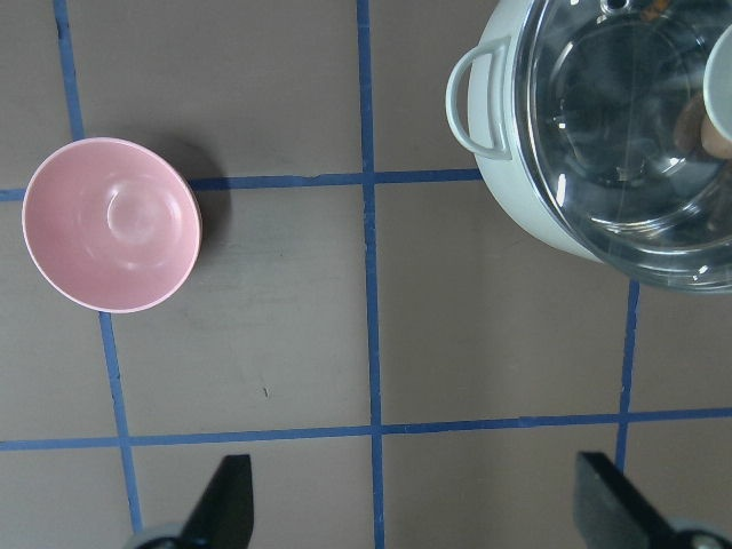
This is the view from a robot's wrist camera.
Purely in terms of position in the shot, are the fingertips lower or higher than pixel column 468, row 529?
Higher.
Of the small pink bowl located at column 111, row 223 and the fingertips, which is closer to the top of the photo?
The small pink bowl located at column 111, row 223.
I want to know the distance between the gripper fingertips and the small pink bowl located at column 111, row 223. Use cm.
38.3 cm.
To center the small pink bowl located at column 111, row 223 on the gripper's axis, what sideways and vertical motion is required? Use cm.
Left: 23.1 cm; up: 7.1 cm.
